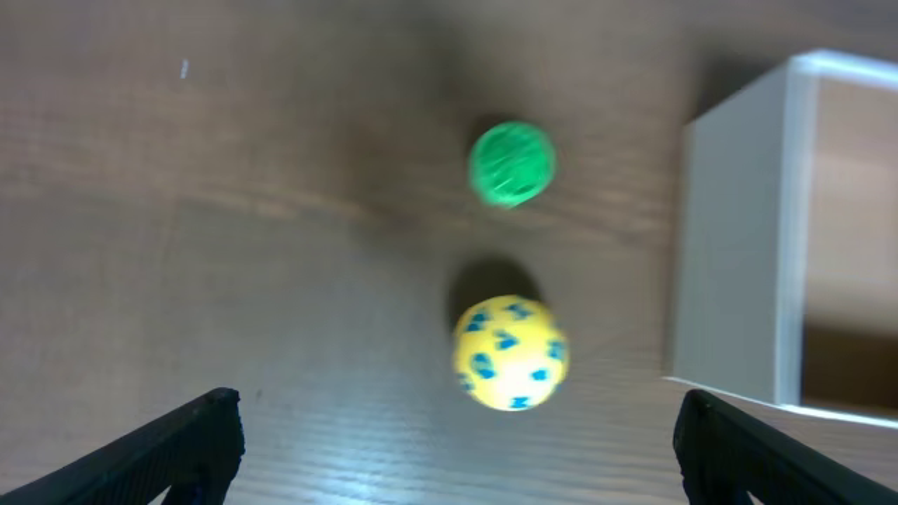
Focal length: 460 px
whats closer to the camera the yellow ball at <510, 337> or the green ball at <512, 153> Answer: The yellow ball.
